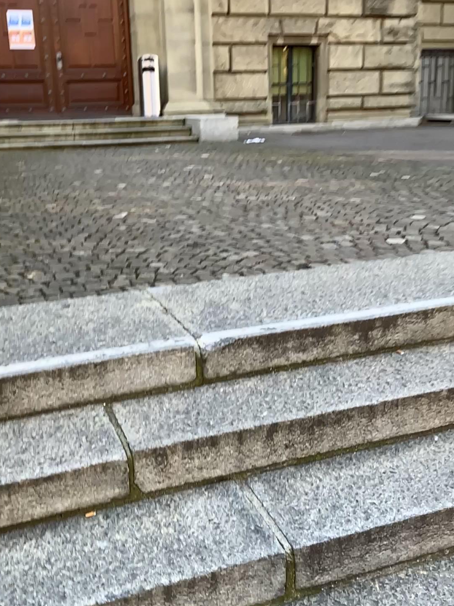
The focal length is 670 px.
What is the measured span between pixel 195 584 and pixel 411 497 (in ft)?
2.16

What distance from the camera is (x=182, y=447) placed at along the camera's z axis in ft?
6.16

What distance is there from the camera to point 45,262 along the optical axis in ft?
10.9

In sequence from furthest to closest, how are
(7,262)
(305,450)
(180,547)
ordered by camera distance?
(7,262) → (305,450) → (180,547)

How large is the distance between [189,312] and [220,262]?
800 mm

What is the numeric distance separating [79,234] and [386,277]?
1880mm

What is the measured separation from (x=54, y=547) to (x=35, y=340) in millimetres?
777

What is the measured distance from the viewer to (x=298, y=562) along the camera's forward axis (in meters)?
1.70

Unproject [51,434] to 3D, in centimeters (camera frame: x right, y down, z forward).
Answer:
(-50, 38, 191)

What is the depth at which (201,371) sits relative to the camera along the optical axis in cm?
222

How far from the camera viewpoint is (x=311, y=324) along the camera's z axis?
7.69 feet

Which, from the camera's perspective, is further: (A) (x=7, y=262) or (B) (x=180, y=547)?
(A) (x=7, y=262)

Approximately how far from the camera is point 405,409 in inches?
84.2

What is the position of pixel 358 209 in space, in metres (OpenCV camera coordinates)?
(0.86, -0.62, 4.41)

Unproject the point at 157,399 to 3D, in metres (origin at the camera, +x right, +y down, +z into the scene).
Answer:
(-0.22, 0.30, 2.09)

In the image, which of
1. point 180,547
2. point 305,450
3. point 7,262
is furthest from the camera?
point 7,262

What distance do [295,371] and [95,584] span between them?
38.9 inches

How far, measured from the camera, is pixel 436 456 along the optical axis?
6.71ft

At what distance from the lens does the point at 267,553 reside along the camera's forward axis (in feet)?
5.41

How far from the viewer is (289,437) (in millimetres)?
1988

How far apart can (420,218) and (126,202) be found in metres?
2.06

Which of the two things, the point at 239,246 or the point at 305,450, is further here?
the point at 239,246

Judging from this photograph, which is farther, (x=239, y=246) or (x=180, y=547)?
(x=239, y=246)
